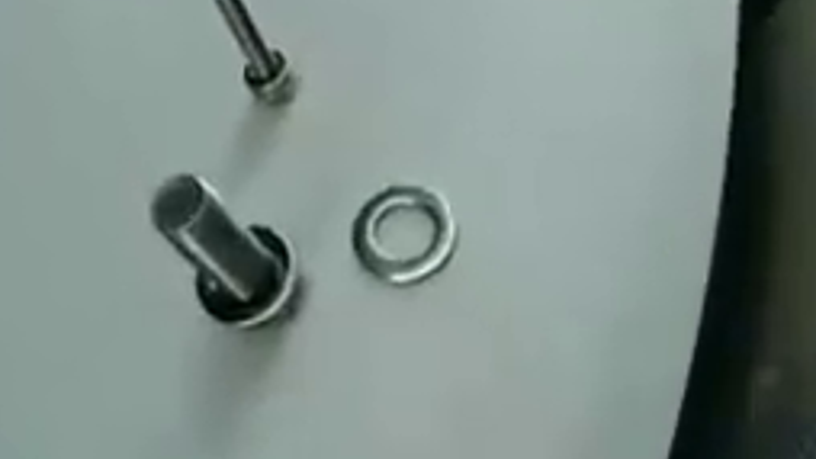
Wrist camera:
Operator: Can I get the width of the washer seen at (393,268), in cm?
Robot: Best guess: 3.7 cm.
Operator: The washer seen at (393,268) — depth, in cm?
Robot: I'd estimate 23.5 cm.
